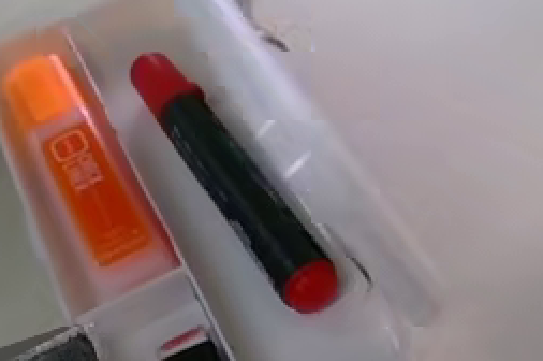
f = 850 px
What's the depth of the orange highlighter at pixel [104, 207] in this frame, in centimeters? 26.7
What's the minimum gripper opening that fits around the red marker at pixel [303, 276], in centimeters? 1.7
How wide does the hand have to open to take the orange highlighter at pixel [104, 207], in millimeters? 26
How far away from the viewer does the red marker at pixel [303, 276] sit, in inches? 9.4
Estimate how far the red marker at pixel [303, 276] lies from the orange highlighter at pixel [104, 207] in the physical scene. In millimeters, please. 73
